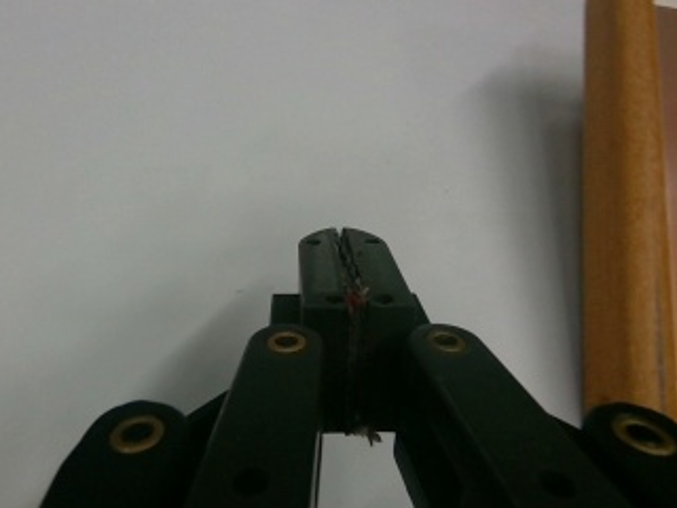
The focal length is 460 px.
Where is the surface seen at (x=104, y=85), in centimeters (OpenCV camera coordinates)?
(-9.9, -7.1, 18.5)

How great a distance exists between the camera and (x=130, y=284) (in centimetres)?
14.2

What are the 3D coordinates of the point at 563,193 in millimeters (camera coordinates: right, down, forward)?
(89, -24, 191)

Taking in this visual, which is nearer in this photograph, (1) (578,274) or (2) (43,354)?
(2) (43,354)

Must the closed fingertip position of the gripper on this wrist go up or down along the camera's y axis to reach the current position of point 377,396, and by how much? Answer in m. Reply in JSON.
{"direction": "down", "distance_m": 0.023}

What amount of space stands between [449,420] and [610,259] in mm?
109

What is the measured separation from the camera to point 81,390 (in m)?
0.123

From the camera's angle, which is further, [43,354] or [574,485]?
[43,354]

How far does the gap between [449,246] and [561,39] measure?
156 mm

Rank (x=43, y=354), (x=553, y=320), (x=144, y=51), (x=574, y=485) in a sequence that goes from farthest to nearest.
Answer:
(x=144, y=51) > (x=553, y=320) > (x=43, y=354) > (x=574, y=485)

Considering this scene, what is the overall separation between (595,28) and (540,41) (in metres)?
0.084

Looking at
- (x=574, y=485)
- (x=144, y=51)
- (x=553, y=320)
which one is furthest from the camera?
(x=144, y=51)

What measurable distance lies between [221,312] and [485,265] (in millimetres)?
93

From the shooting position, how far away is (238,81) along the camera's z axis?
19.7 centimetres

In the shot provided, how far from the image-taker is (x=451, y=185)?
18.5 cm

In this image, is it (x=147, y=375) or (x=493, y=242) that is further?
(x=493, y=242)

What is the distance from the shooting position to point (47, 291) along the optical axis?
136 millimetres

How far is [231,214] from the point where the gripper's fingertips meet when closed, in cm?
6.4

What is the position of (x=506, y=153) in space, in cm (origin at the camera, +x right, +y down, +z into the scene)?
(7.0, -4.2, 19.9)

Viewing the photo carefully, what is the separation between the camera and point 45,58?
189 millimetres

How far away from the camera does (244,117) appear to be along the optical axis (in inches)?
7.36

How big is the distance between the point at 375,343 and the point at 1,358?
11.3 centimetres

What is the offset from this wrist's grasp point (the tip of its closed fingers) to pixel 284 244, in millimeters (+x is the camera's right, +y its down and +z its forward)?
(-18, -5, 47)

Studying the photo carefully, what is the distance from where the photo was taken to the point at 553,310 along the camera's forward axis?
0.531 ft

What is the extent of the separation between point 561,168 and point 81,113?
7.79 inches

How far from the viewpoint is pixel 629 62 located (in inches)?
6.14

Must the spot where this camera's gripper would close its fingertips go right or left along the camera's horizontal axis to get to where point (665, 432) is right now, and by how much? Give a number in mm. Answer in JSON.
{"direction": "right", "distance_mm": 43}
